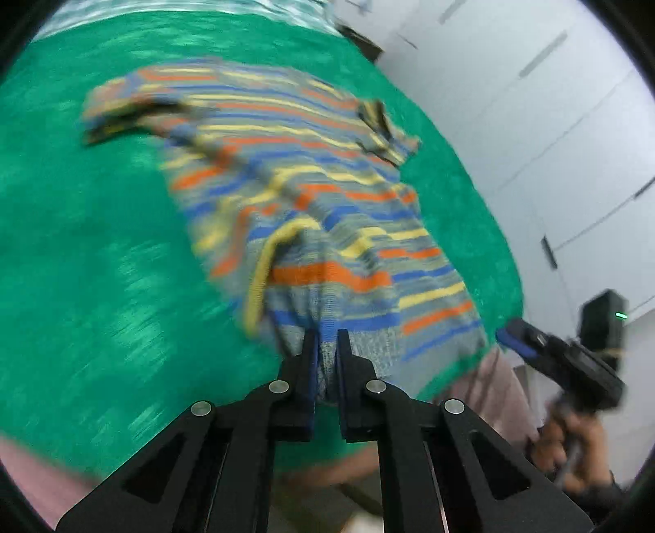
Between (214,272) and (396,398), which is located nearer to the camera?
(396,398)

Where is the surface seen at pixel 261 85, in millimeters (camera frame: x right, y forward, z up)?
(-92, 287, 274)

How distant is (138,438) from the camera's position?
9.0 cm

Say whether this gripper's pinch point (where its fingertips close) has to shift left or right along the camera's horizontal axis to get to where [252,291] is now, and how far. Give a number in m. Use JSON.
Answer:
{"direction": "left", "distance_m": 0.046}

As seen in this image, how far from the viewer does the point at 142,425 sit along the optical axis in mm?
95

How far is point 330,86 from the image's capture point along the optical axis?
0.37 metres

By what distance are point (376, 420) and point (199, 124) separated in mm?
282

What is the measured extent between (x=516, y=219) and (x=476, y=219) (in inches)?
31.30

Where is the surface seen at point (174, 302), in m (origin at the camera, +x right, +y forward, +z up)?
(-0.096, 0.140, -0.019)

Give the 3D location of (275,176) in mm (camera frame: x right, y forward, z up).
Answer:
(-43, 208, 84)

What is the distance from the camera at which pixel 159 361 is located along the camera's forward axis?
119 mm

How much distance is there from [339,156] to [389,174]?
0.259 feet

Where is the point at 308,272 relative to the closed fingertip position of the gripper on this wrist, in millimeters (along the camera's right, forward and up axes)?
(-10, 21, 35)

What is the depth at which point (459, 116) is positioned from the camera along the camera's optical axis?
1052 millimetres

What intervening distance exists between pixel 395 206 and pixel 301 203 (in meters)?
0.13

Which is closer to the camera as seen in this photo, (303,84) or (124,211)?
(124,211)

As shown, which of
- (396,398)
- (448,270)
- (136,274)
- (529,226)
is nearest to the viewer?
(396,398)

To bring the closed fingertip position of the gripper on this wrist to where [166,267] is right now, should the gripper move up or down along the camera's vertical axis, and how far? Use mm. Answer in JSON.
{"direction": "up", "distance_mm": 38}

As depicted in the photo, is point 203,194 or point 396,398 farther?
point 203,194

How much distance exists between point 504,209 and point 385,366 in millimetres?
1190

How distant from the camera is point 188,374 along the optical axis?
4.95 inches

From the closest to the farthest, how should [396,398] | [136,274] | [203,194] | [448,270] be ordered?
[396,398] < [136,274] < [203,194] < [448,270]

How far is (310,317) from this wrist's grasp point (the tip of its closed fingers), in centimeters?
1.6

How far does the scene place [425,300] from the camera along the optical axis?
23.2 centimetres

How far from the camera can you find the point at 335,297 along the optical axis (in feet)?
0.46

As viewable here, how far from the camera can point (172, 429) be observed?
5.6cm

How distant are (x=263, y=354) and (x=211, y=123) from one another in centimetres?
23.1
